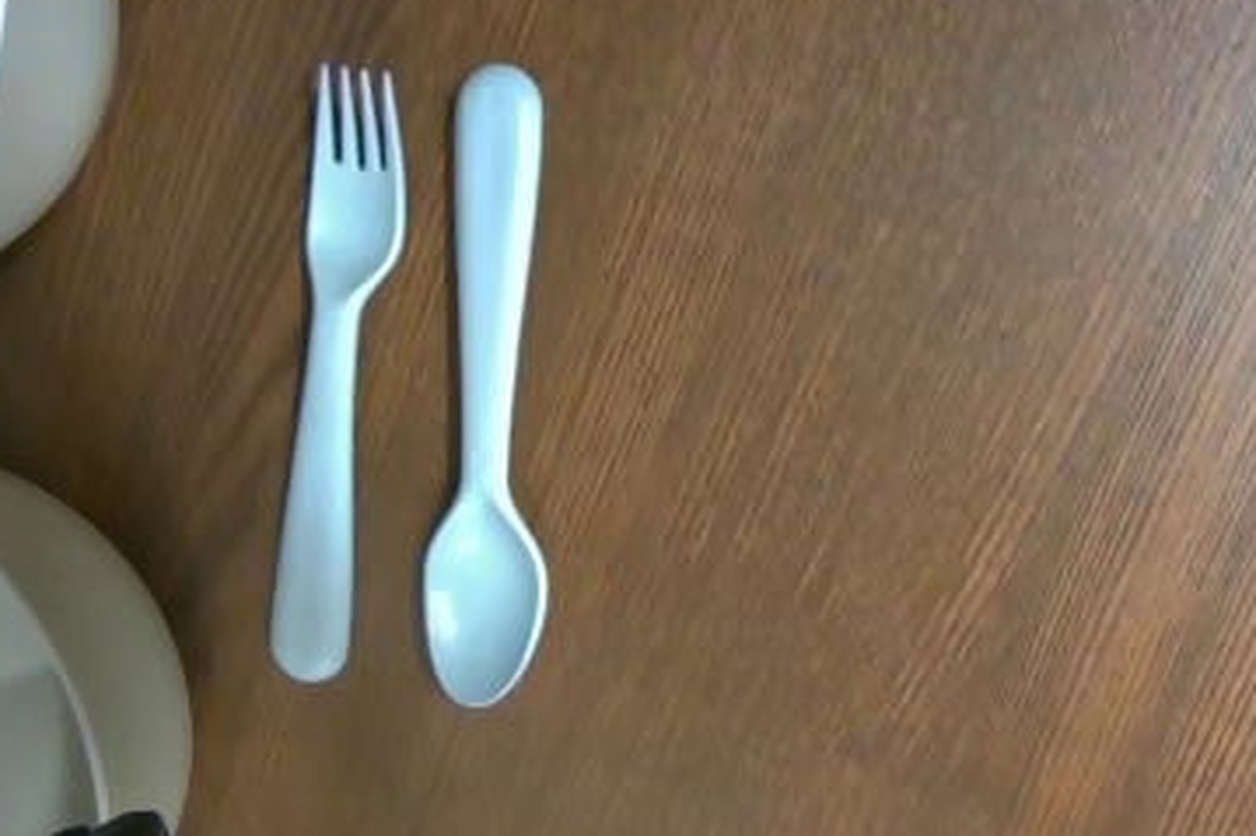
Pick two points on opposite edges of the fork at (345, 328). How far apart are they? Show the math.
True span ≈ 16.2 cm
Endpoints: (316, 681), (367, 71)
Span in the image = √((367 - 316)² + (681 - 71)²) = 612 px
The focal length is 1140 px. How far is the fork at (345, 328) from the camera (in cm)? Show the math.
Distance from the camera = focal length × true span / span in the image = 1140 × 16.2 / 612 = 30.2 cm
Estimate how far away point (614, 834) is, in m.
0.311
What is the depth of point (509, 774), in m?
0.313
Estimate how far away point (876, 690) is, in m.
0.295
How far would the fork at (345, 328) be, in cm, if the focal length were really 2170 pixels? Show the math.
Distance from the camera = focal length × true span / span in the image = 2170 × 16.2 / 612 = 57.4 cm
